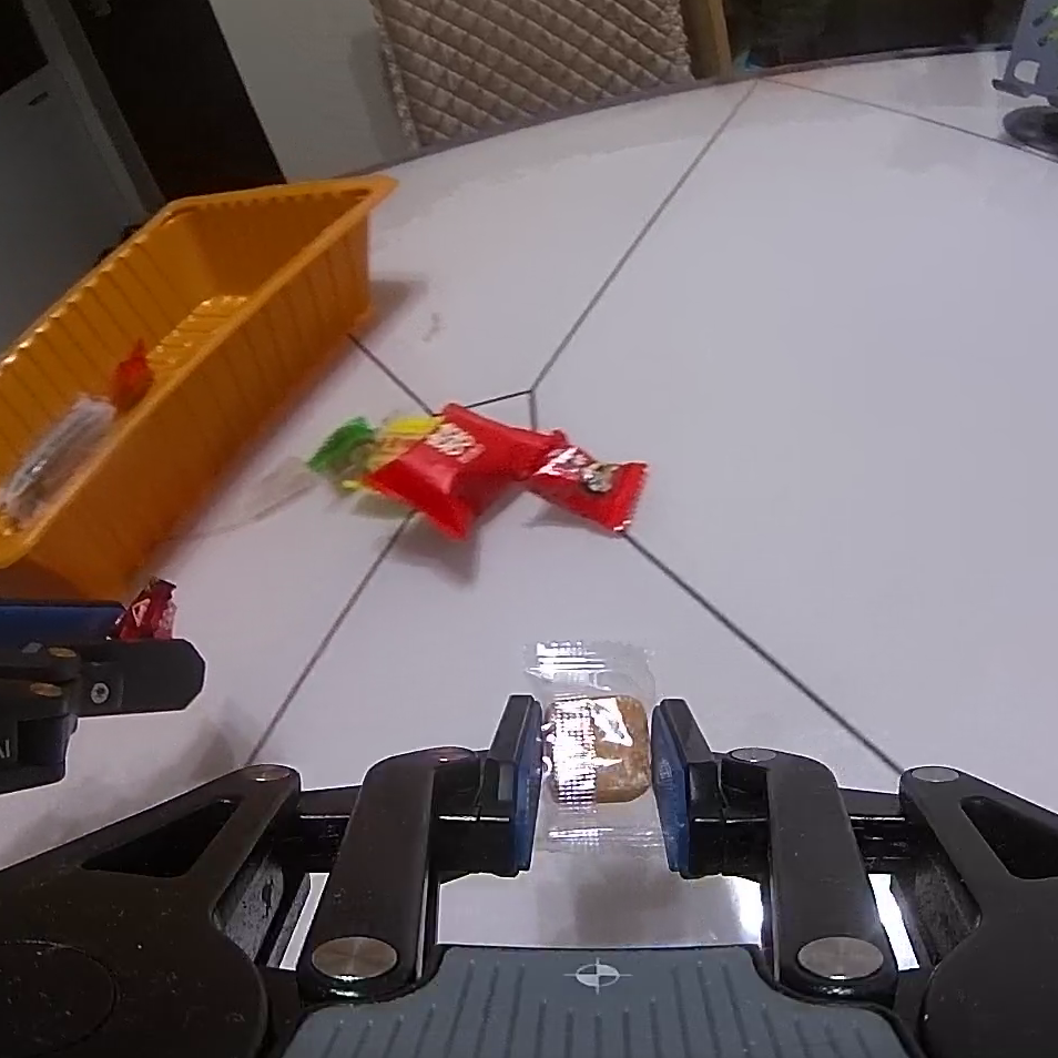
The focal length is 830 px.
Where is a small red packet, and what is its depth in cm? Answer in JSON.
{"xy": [582, 486], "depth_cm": 28.7}
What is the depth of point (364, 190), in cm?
40.0
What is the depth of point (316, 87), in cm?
127.0
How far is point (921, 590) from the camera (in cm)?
24.7
